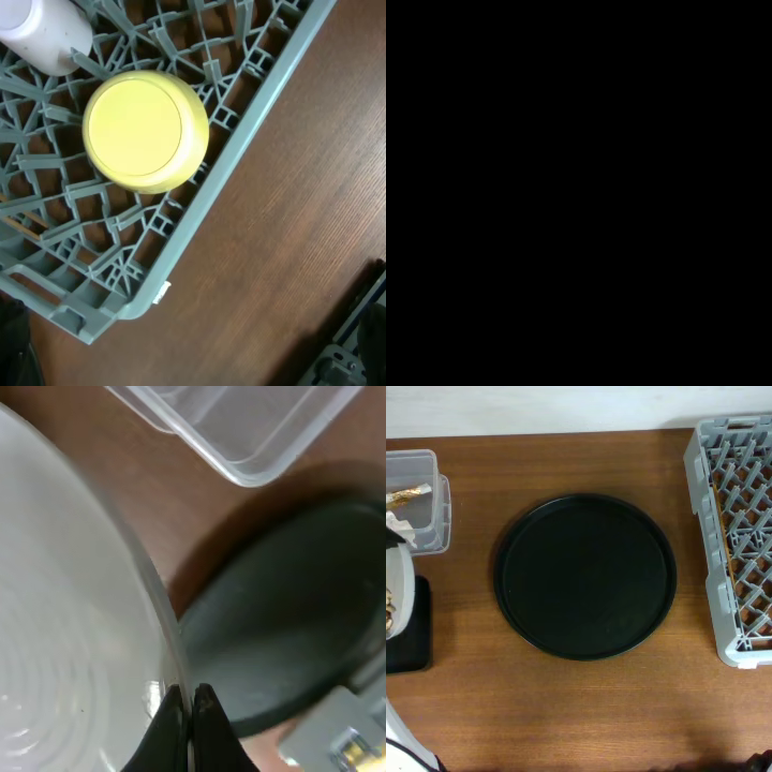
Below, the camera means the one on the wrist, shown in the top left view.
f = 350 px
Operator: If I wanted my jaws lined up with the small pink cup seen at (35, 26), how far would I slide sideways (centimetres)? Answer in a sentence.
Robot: The lateral offset of the small pink cup seen at (35, 26) from the gripper fingertips is 12.9 centimetres left.
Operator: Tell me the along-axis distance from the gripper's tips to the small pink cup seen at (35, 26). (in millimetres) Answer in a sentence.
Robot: Counting only the direction the gripper points, the small pink cup seen at (35, 26) is ahead of the jaw tips by 239 millimetres.
